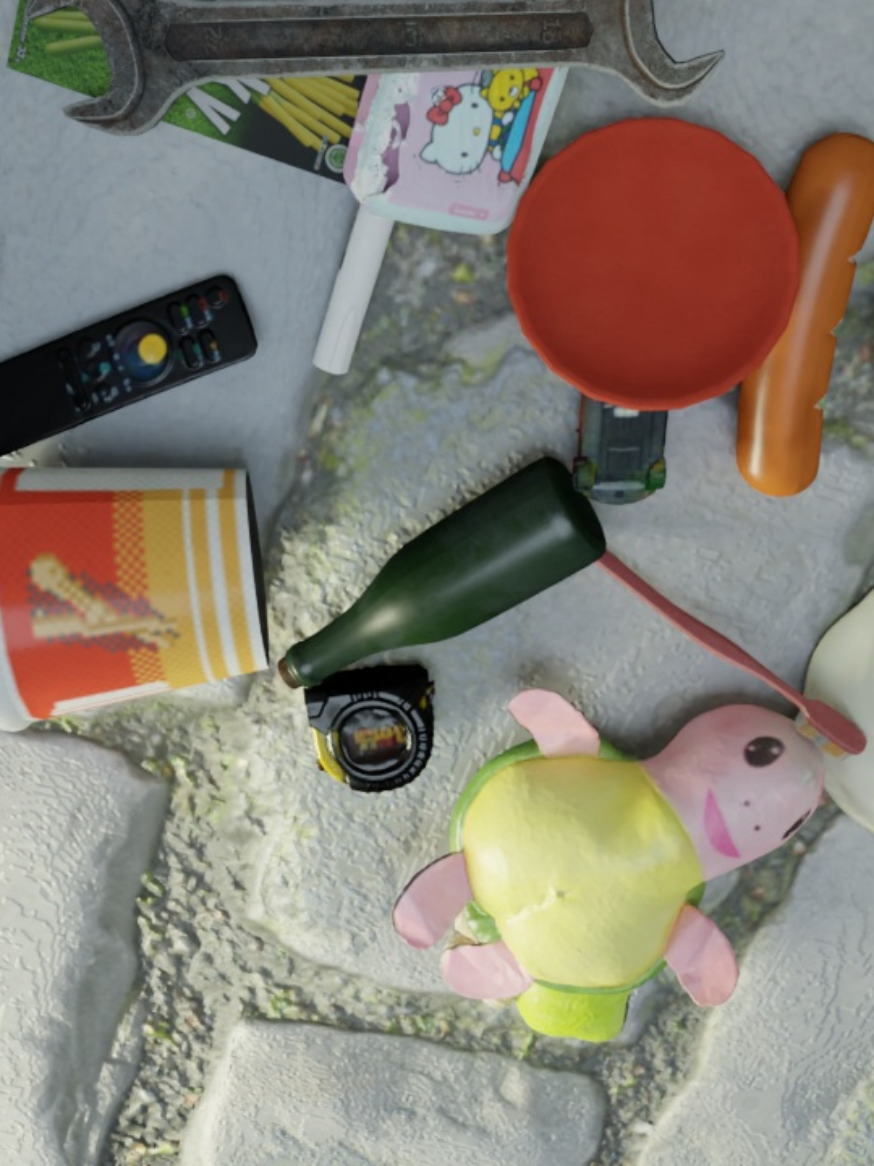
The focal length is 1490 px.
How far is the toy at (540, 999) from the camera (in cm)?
83.8
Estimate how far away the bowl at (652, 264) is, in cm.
63.0
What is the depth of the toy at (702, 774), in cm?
77.0
